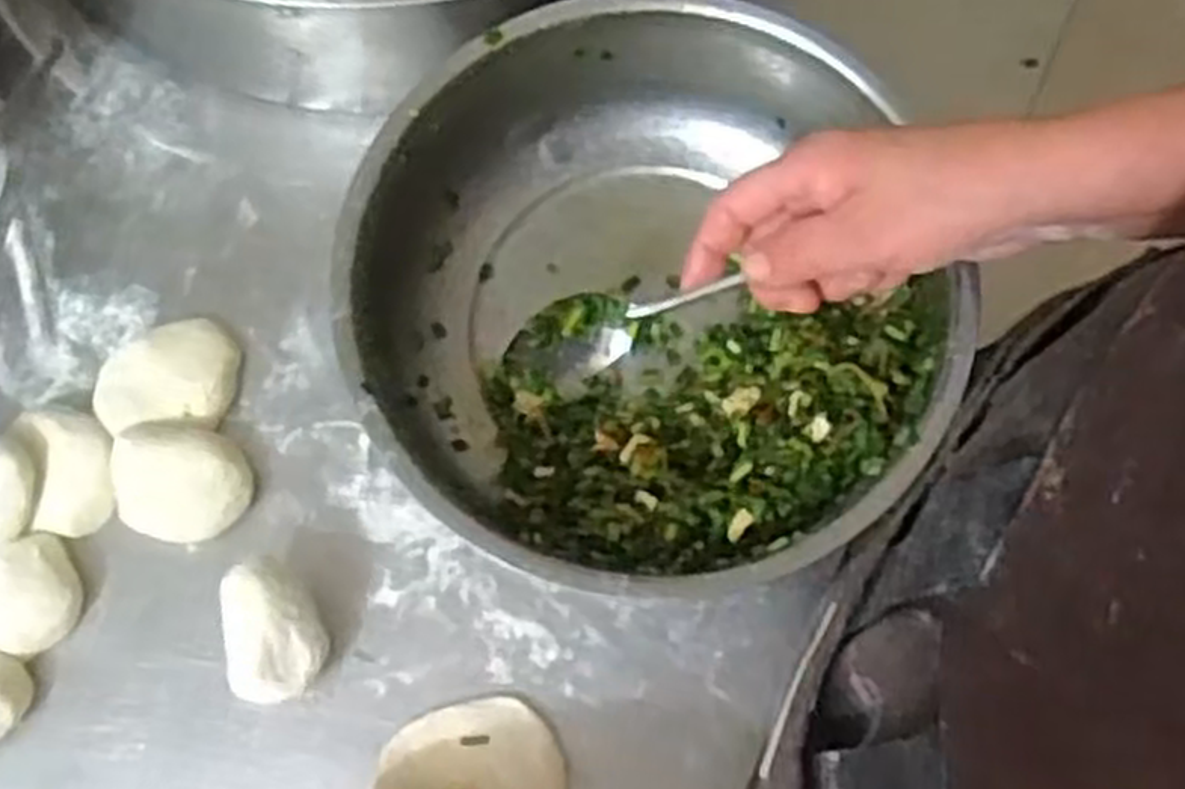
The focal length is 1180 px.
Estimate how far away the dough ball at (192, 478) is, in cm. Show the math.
Endpoints: (111, 483), (256, 484)
Physical span: about 6.5 cm
Span in the image = sqrt((256 - 111)^2 + (484 - 483)^2) = 145 px
Distance = focal length * physical span / span in the image = 1180 * 6.5 / 145 = 52.9 cm
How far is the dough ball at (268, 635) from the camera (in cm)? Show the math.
Endpoints: (263, 563), (263, 707)
Physical span: about 6.1 cm
Span in the image = 707 - 563 = 144 px
Distance = focal length * physical span / span in the image = 1180 * 6.1 / 144 = 50.0 cm
